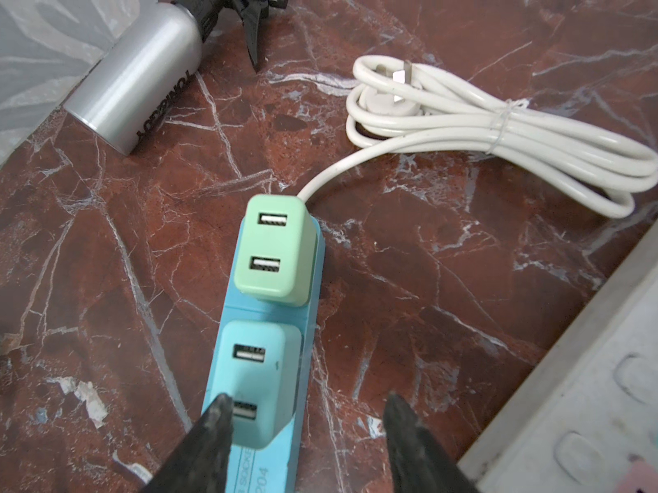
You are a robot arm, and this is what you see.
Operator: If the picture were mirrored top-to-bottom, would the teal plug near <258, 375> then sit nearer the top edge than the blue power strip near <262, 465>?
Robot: No
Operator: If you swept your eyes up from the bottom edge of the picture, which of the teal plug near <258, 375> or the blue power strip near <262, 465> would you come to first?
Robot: The blue power strip
